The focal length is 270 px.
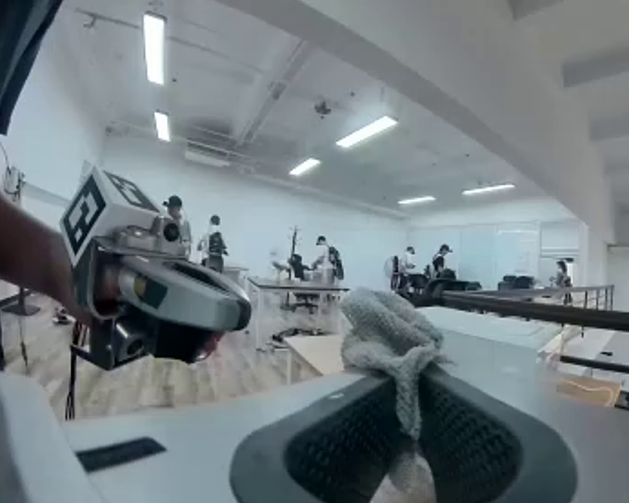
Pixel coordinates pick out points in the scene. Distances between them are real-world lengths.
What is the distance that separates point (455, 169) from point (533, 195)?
1834 mm

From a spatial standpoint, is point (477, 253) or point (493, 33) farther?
point (477, 253)

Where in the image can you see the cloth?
[388,329]

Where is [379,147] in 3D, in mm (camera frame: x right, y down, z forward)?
(1249, -2162, 5392)

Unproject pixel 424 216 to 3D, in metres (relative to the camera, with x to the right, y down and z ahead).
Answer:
(2.477, -0.791, 5.922)

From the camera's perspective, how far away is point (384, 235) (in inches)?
249.79

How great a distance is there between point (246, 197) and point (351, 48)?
5.196m

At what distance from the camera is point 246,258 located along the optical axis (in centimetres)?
614.0

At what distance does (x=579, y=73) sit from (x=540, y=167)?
1.718m

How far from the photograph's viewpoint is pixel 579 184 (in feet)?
8.112

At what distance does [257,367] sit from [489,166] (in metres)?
5.392

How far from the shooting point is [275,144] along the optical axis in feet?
20.129

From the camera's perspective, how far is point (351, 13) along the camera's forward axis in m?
1.064

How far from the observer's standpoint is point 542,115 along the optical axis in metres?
1.907

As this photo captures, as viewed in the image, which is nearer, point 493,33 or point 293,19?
point 293,19

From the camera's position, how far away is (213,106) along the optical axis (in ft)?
15.455

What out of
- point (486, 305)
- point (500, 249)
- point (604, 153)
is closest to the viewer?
point (486, 305)

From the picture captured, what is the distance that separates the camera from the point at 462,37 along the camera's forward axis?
135.9 cm
